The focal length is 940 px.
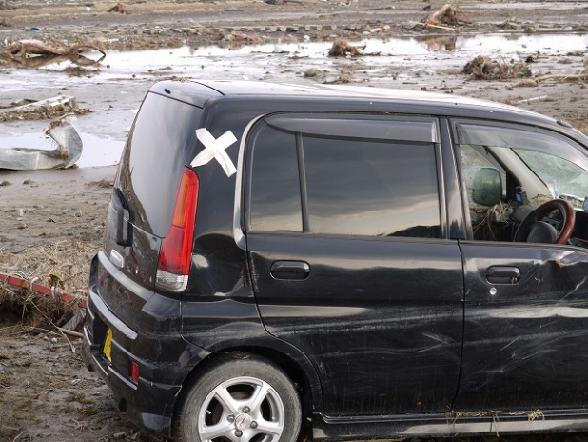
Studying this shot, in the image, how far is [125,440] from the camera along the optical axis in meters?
4.67

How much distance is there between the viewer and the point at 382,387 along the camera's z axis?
4301 mm

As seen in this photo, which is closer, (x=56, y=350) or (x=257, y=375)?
(x=257, y=375)

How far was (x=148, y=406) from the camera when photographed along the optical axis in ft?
13.3

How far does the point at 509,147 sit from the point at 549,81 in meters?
19.0

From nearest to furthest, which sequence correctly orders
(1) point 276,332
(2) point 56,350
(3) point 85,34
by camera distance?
(1) point 276,332 < (2) point 56,350 < (3) point 85,34

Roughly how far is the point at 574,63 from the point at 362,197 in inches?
1012

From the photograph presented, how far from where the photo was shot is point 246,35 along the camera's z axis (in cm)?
3950

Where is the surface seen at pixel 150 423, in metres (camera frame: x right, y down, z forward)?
(-0.62, 0.88, 4.06)

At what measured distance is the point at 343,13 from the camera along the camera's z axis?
56281 mm

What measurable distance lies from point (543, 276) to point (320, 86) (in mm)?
1509

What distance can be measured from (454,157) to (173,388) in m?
1.68

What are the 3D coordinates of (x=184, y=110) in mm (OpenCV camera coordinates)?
(-499, -504, 4254)

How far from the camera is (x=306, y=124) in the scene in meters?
4.22

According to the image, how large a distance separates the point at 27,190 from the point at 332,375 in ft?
26.4

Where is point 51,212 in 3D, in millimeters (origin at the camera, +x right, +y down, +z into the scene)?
(-2615, -87, 10109)

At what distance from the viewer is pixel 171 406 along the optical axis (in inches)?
159

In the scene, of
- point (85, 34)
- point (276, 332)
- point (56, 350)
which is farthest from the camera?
point (85, 34)

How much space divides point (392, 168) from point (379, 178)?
87 millimetres

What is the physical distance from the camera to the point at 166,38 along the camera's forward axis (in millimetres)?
38500

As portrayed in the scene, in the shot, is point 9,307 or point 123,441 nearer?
point 123,441

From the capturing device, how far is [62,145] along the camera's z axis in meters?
12.7
